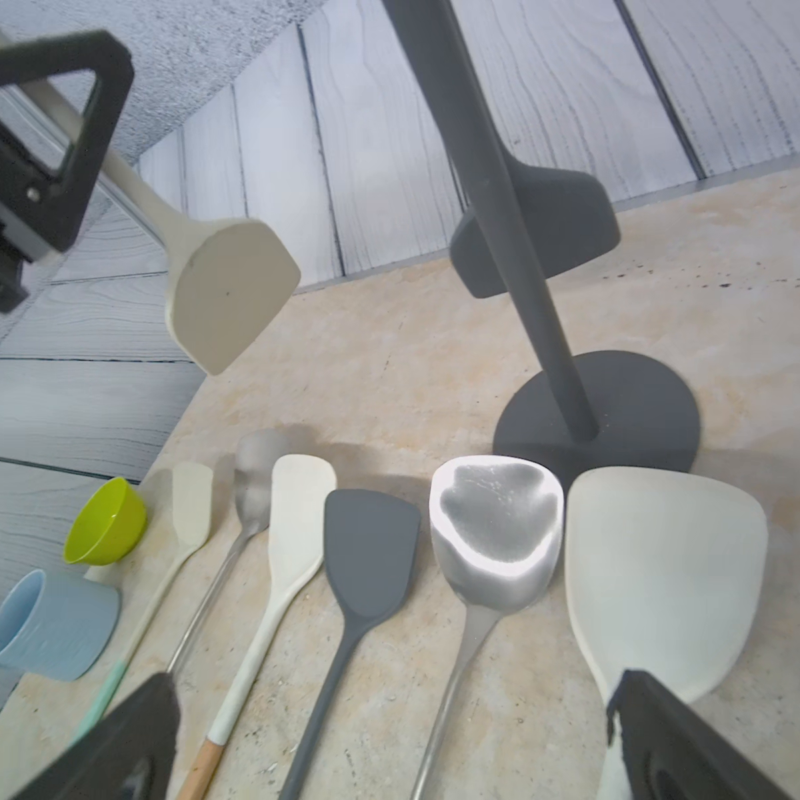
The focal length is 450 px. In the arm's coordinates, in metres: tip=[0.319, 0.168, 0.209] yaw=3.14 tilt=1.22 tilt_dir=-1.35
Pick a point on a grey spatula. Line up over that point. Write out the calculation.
Grey spatula: pixel (371, 523)
Going straight down, the gripper lands at: (605, 765)
Offset right in the image ≈ -0.123 m
Offset up in the image ≈ 0.140 m
Image right, in the arm's axes = (cos(yaw), sin(yaw)) = (cos(3.14), sin(3.14)) = (-1.000, 0.002)
Image up, in the arm's axes = (-sin(yaw), cos(yaw)) = (-0.002, -1.000)
Move = offset right × image right + offset up × image up = -0.123 × (-1.000, 0.002) + 0.140 × (-0.002, -1.000) = (0.123, -0.140) m
Goal = tip + move = (0.319, 0.168) + (0.123, -0.140) = (0.442, 0.028) m
Distance to move = √(0.123² + (-0.140)²) = 0.186 m
Lined up before moving (within 0.02 m)? 0.186 ≥ 0.02, so no
